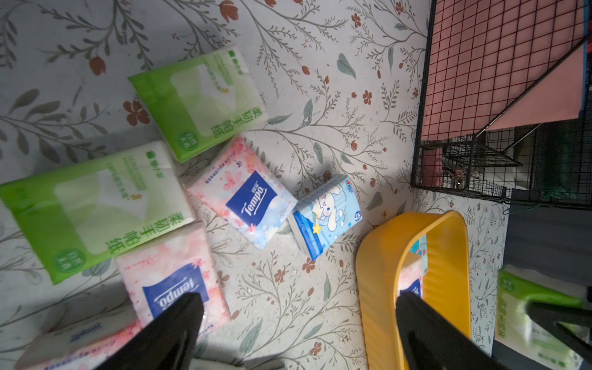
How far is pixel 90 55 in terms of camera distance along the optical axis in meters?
0.13

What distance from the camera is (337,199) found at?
0.669 ft

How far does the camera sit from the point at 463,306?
29.7cm

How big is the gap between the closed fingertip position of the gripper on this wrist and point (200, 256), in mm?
80

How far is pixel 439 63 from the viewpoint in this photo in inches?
11.77

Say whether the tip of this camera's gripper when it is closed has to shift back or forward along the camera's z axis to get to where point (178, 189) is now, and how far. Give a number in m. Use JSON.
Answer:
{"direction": "forward", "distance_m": 0.039}

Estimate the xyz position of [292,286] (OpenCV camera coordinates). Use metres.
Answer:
(-0.003, 0.099, 0.218)

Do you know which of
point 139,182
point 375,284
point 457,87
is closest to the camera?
point 139,182

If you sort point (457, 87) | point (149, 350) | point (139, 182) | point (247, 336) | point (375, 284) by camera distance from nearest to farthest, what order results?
point (149, 350)
point (139, 182)
point (247, 336)
point (375, 284)
point (457, 87)

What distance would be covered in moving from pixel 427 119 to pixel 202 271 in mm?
340

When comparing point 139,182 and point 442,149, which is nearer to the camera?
point 139,182

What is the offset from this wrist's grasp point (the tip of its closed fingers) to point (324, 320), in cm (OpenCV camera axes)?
(3.4, 9.8, 14.8)

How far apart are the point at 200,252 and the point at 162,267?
0.075 feet

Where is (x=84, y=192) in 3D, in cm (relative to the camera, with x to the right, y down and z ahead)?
(-11.3, 0.4, 11.1)

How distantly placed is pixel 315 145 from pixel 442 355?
0.597 ft

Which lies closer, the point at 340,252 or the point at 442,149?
the point at 340,252

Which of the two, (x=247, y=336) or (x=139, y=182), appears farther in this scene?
(x=247, y=336)

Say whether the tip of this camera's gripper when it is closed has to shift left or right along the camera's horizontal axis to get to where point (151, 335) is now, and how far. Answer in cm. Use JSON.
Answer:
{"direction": "left", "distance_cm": 4.8}

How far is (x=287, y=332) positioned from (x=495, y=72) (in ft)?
1.19

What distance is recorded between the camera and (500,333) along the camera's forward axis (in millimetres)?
238

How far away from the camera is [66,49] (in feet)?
0.41

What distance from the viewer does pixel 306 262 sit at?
226 mm

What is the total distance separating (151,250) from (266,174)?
0.290 ft

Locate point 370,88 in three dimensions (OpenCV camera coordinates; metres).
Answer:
(0.093, -0.114, 0.259)

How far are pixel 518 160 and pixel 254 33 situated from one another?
46.4 centimetres

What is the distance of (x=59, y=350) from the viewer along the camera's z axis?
0.371 feet

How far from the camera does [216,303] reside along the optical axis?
14.9cm
